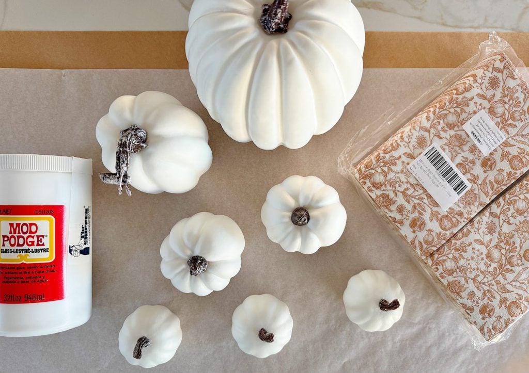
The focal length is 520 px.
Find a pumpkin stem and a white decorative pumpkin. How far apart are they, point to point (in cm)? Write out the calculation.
Pumpkin stem: at (123, 156), depth ≈ 41.2 cm
White decorative pumpkin: at (163, 143), depth ≈ 43.9 cm
Gap across the image ≈ 3.0 cm
Depth gap = 43.9 - 41.2 = 2.7 cm
Straight-line distance = sqrt(gap across the image^2 + depth gap^2) = sqrt(3.0^2 + 2.7^2) = 4.0 cm
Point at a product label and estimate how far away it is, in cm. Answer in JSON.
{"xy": [439, 176], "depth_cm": 46.2}
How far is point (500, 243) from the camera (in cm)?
46.4
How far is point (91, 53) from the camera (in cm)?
52.2
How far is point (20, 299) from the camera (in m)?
0.46
